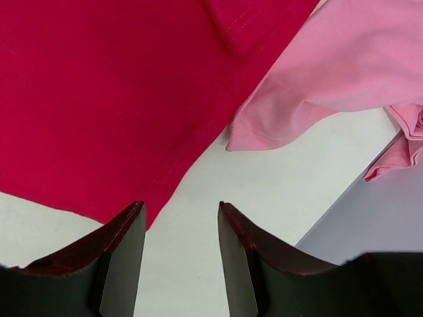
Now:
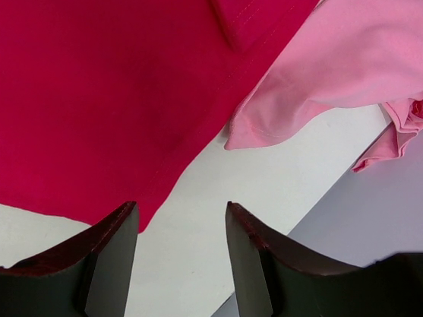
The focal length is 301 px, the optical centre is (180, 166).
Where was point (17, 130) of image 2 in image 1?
[31, 127]
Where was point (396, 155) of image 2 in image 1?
[408, 164]
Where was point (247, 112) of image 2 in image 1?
[247, 114]
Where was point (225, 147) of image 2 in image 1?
[227, 149]
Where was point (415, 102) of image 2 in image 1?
out of view
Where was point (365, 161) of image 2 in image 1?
[377, 170]
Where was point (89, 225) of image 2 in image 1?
[99, 223]
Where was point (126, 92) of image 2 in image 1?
[130, 94]
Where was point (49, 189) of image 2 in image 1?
[59, 184]
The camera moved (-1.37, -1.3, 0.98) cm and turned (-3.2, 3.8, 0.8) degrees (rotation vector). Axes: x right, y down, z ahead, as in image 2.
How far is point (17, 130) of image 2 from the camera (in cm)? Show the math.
Match in image 1: (31, 127)
Lens distortion: small
Corrected for the turn = (31, 127) rotated by (3.2, -3.8, -0.8) degrees = (3, 110)
Shift in y = 110 - 130 = -20 px
Pixels from centre = 110 - 166 = -56 px
Depth = (focal length · move down - pixels from centre · move ahead) / shift = (301 · (-1.3) - (-56) · 0.98) / (-20) = (-391.3 - (-54.88)) / (-20) = -336.42 / (-20) = 16.8 cm
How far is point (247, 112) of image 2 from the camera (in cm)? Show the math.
Match in image 1: (247, 114)
Lens distortion: small
Corrected for the turn = (247, 114) rotated by (3.2, -3.8, -0.8) degrees = (226, 96)
Shift in x = 226 - 247 = -21 px
Pixels from centre = 226 - 180 = 46 px
Depth = (focal length · move right - pixels from centre · move ahead) / shift = (301 · (-1.37) - 46 · 0.98) / (-21) = (-412.37 - 45.08) / (-21) = -457.45 / (-21) = 21.8 cm
